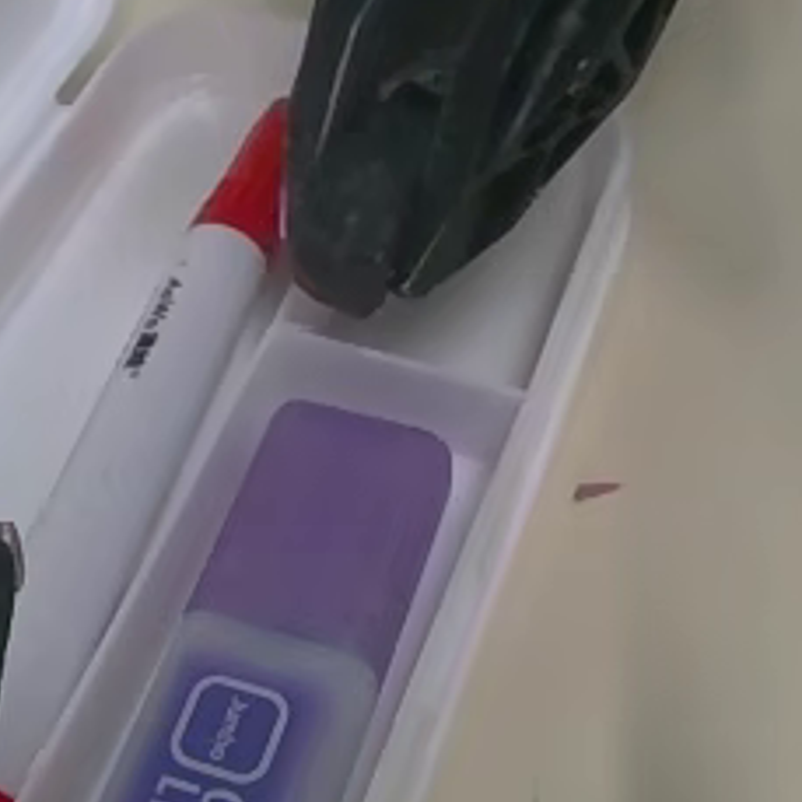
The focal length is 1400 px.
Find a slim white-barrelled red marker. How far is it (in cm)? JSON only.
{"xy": [85, 544], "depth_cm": 18.8}
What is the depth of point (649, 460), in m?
0.196
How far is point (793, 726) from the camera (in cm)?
17.4
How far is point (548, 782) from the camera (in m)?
0.171
